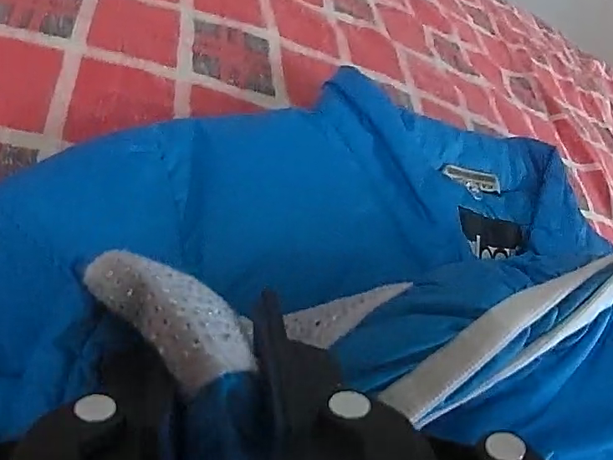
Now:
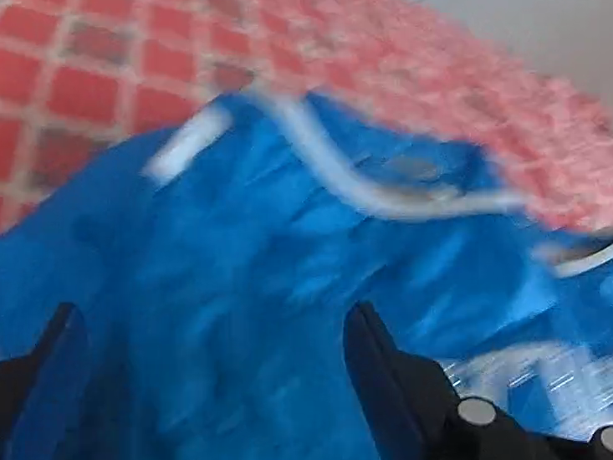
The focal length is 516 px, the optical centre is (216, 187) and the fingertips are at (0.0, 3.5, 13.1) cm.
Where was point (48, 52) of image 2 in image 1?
out of view
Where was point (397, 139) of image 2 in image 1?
[452, 134]
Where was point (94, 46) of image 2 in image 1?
[30, 8]
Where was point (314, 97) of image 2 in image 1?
[341, 78]
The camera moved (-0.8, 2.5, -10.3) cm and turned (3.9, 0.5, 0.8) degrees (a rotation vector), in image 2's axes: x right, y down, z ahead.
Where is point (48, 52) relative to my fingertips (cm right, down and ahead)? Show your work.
Same point in image 1: out of view, so can't triangulate
Depth by eye ~ 29.4 cm
Right of the camera ~ -10.2 cm
Down from the camera ~ -8.2 cm
From the fingertips = (right, down, depth) - fingertips = (-10.2, -8.2, 29.4) - (0.0, 3.5, 13.1) = (-10.2, -11.7, 16.3) cm
Would closing now pinch that exact spot? no
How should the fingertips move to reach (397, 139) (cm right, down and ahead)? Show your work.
Same point in image 1: (452, 134)
Lens distortion: too large to triangulate
Depth by eye ~ 34.7 cm
Right of the camera ~ 12.8 cm
Down from the camera ~ -3.4 cm
From the fingertips = (right, down, depth) - fingertips = (12.8, -3.4, 34.7) - (0.0, 3.5, 13.1) = (12.8, -6.9, 21.6) cm
Would closing now pinch that exact spot? no
